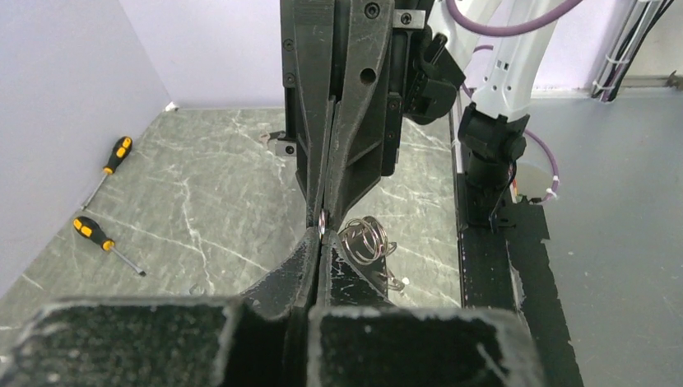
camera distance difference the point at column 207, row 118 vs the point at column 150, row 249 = 10 inches
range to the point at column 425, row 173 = 25 inches
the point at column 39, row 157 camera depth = 24 inches
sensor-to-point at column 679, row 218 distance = 20 inches
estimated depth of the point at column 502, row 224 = 21 inches
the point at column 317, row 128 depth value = 7 inches
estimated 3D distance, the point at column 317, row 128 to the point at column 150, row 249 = 21 inches
